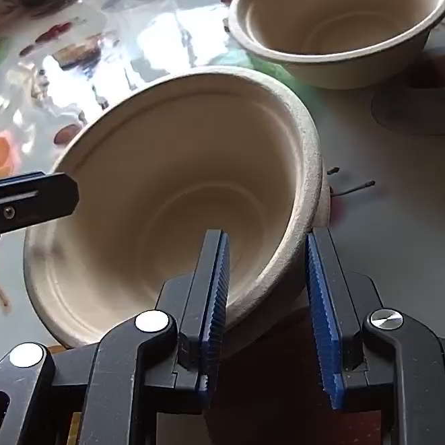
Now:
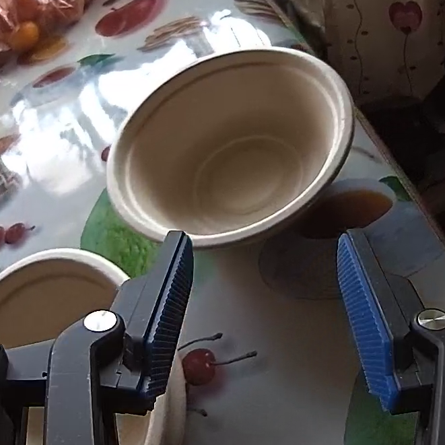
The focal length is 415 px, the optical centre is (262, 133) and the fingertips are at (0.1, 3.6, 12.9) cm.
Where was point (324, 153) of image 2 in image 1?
[426, 11]
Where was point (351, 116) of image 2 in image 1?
out of view
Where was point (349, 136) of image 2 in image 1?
out of view
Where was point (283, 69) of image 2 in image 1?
out of view
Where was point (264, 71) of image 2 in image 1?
out of view
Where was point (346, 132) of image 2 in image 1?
out of view
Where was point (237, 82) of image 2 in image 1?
out of view
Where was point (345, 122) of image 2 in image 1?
out of view
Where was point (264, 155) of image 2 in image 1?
[367, 25]
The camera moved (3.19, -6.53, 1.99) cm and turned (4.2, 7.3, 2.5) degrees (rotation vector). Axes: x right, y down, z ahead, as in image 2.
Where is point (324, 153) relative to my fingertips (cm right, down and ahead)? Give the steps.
Same point in image 1: (426, 11)
Lens distortion: too large to triangulate
Estimated depth ~ 21.2 cm
Right of the camera = (x - centre x) * depth / focal length = (324 - 262) * 21.2 / 415 = 3.2 cm
Down from the camera = (y - centre y) * depth / focal length = (153 - 133) * 21.2 / 415 = 1.0 cm
Offset = (right, down, depth) - fingertips = (3.2, 1.0, 21.2) - (0.1, 3.6, 12.9) = (3.1, -2.6, 8.3) cm
Would the fingertips close on that exact spot? no
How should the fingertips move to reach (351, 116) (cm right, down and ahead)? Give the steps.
Same point in image 1: out of view, so can't triangulate
Estimated depth ~ 18.7 cm
Right of the camera = (x - centre x) * depth / focal length = (351 - 262) * 18.7 / 415 = 4.0 cm
Down from the camera = (y - centre y) * depth / focal length = (116 - 133) * 18.7 / 415 = -0.8 cm
Offset = (right, down, depth) - fingertips = (4.0, -0.8, 18.7) - (0.1, 3.6, 12.9) = (3.9, -4.4, 5.8) cm
Would the fingertips close on that exact spot? no
